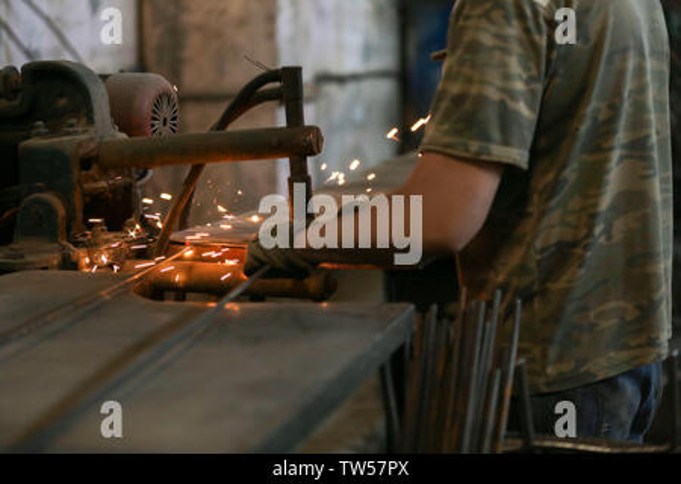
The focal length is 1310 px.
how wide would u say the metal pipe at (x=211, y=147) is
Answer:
Just about 7 cm.
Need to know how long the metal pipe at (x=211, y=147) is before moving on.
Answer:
I make the metal pipe at (x=211, y=147) about 53 cm.
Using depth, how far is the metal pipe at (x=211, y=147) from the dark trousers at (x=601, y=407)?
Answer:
approx 114 cm
